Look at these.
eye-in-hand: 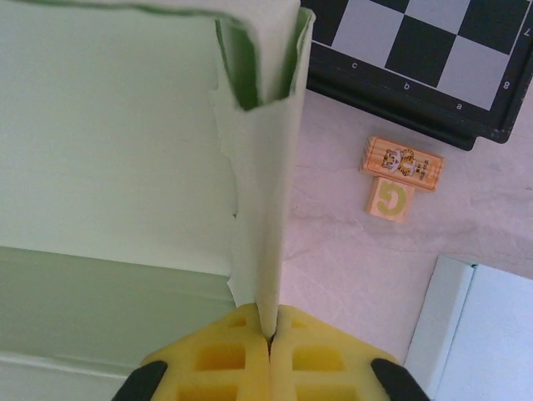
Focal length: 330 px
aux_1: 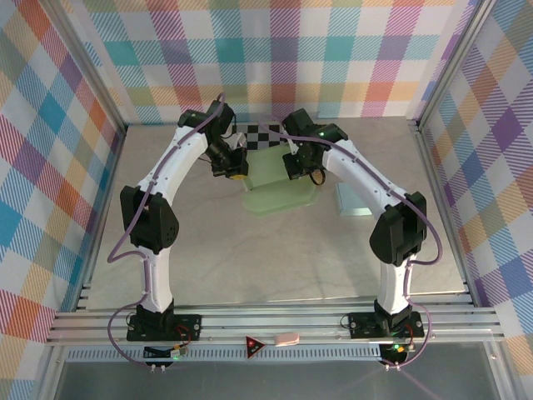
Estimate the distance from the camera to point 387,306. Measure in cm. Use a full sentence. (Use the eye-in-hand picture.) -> Measured from the camera, point 387,306 is 27.1 cm away.
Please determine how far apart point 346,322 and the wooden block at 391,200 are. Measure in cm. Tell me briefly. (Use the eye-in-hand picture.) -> Straight-line distance, point 346,322 to the wooden block at 391,200: 10.7 cm.
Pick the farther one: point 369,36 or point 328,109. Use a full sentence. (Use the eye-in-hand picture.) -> Comparing point 369,36 with point 328,109, the object at greater depth is point 328,109.
